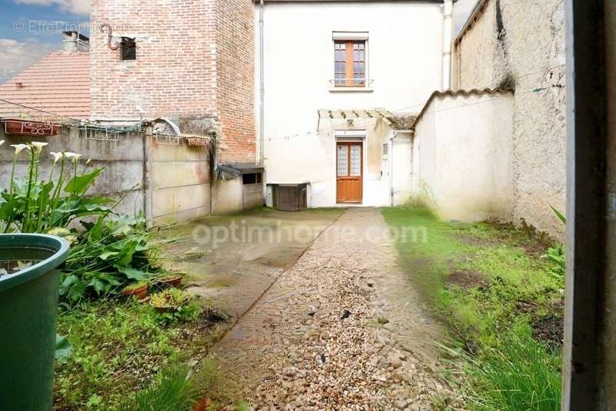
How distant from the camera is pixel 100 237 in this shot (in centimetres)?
353

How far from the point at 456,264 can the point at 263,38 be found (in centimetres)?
891

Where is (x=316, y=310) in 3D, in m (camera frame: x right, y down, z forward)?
(0.08, 0.92, 3.34)

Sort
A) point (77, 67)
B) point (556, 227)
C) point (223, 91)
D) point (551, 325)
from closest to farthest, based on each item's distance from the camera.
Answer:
point (551, 325) < point (556, 227) < point (223, 91) < point (77, 67)

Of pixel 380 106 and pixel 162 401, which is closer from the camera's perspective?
pixel 162 401

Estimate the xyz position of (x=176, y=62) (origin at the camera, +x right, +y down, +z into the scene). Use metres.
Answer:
(-3.17, -3.46, 9.20)

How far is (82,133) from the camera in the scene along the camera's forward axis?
216 inches

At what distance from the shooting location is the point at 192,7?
899cm

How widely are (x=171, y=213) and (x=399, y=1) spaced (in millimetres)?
8597

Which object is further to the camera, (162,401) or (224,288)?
(224,288)

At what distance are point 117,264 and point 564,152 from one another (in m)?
5.45

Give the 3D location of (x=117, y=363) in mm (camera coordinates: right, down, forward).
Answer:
(-1181, 978, 2361)

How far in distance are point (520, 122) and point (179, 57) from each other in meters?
7.53

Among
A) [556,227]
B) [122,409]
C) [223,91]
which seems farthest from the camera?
[223,91]

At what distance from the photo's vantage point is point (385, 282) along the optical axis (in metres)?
4.08

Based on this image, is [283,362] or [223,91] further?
[223,91]

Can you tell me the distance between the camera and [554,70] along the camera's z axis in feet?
16.9

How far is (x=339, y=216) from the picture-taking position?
966 cm

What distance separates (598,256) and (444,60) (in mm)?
11215

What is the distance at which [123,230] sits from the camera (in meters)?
3.67

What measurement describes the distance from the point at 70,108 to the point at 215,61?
4563mm

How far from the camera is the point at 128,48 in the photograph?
9.47m

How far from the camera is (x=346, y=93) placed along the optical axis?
36.3 ft
